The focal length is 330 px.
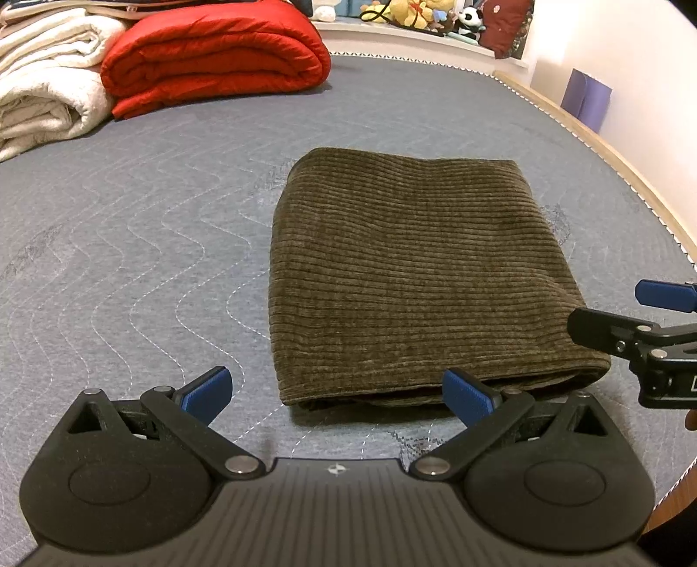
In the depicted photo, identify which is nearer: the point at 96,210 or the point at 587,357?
the point at 587,357

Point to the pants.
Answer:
(418,279)

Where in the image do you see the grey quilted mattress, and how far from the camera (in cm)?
(131,244), 26.9 cm

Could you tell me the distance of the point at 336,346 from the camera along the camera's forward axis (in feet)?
0.593

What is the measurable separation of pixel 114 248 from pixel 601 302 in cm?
50.6

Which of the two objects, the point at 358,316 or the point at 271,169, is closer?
the point at 358,316

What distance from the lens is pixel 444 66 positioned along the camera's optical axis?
1.106 metres

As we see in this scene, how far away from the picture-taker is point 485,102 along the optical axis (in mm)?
754

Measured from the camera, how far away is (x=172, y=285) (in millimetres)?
240

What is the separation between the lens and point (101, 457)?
0.164 ft

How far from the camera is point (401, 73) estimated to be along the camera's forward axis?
2.815ft

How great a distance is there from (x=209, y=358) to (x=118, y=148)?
46.5cm

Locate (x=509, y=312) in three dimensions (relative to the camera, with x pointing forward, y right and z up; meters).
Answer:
(0.197, 0.114, -0.014)

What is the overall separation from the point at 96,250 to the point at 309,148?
30.0cm

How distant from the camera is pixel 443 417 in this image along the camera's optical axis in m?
0.191

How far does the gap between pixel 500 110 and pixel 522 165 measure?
0.407m

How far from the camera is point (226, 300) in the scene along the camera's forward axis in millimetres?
235

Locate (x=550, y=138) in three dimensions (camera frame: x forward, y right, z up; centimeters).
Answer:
(62.9, 53.9, 38.8)

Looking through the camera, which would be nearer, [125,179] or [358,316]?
[358,316]
